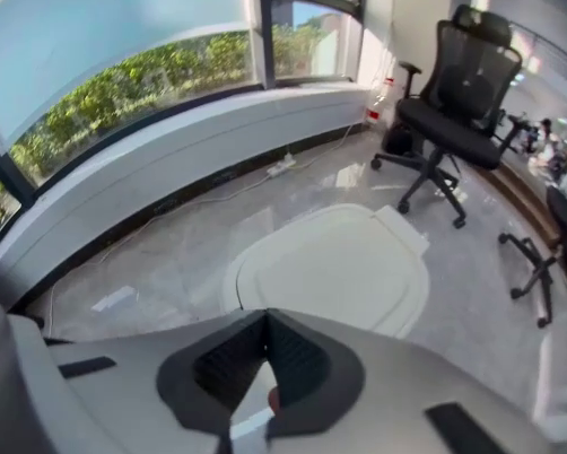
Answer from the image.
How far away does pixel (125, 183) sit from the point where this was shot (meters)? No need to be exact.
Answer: 0.57
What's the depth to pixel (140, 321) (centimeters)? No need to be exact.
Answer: 47
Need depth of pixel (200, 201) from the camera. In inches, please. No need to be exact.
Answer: 33
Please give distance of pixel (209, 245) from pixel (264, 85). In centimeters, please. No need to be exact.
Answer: 100
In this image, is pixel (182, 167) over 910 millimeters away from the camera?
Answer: no
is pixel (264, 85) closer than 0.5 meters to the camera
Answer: no
